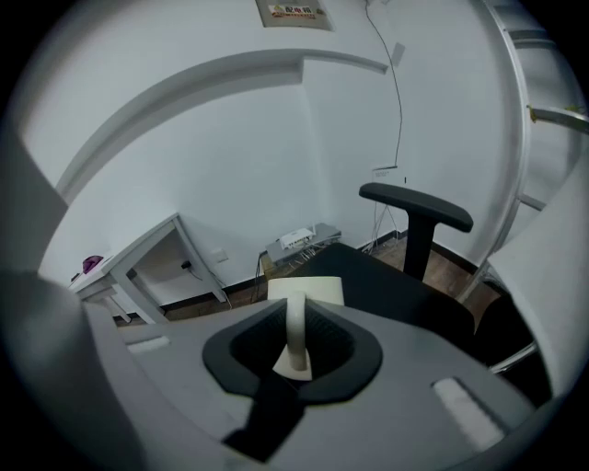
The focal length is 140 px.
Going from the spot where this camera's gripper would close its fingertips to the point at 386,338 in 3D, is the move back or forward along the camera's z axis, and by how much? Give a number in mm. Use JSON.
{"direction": "back", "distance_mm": 55}

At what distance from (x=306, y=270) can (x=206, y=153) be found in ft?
2.583

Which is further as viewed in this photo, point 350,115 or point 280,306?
point 350,115

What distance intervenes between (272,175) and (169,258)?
903 millimetres

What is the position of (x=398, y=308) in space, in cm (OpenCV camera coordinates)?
(19.4, 14.8, 21.2)

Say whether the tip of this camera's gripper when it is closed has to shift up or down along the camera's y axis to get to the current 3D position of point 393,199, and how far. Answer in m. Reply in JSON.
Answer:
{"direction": "up", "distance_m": 0.119}

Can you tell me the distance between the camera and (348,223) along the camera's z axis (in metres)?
0.976

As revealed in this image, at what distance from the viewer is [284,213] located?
2.877ft

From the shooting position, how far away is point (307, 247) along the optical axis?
72.7 cm

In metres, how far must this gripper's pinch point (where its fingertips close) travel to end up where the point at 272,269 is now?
0.630

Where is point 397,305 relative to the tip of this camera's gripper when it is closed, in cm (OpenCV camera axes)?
(20.1, 9.2, 11.1)

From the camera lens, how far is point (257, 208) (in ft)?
2.682

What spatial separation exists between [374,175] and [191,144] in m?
1.141

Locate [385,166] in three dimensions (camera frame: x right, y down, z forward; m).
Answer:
(0.615, -0.455, 0.826)

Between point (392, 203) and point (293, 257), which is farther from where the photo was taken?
point (293, 257)

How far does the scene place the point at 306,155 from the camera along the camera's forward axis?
773mm

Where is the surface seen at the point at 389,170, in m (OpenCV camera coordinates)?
(0.660, -0.438, 0.838)

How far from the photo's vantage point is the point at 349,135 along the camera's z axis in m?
0.735

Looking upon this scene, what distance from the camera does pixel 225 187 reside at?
71.9 centimetres

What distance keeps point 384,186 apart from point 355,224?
746 millimetres

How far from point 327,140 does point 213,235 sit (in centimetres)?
92.0

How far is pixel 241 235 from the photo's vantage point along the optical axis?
2.809 feet

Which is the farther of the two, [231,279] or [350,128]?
[231,279]

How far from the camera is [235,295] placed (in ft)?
3.218

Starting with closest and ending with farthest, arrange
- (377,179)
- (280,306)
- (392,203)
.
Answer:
1. (280,306)
2. (392,203)
3. (377,179)

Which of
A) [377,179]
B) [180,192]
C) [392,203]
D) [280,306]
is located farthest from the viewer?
[377,179]

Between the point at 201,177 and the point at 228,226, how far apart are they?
33.6 cm
